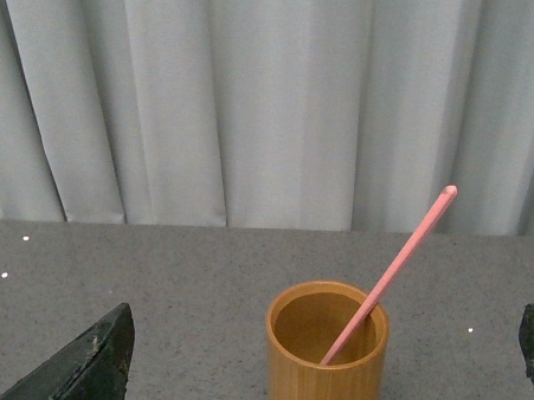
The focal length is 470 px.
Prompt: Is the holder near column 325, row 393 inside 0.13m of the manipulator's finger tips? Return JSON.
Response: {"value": false}

